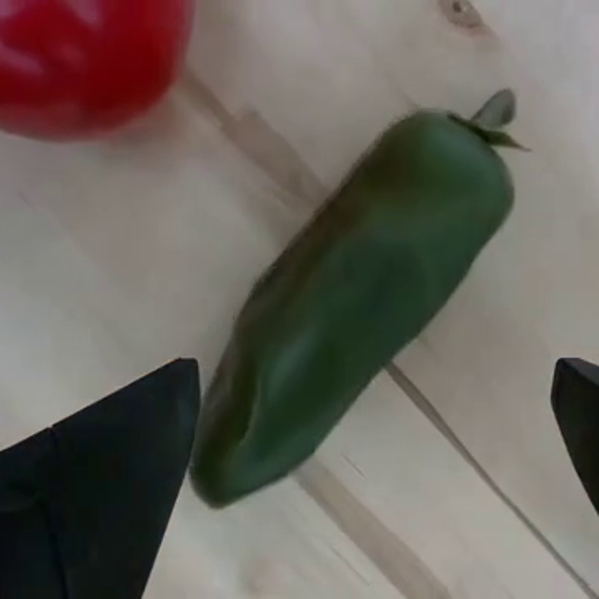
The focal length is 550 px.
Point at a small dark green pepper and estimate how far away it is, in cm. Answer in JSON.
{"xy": [350, 300], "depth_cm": 12.5}
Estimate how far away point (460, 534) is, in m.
0.17
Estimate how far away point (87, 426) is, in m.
0.08
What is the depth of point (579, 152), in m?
0.15
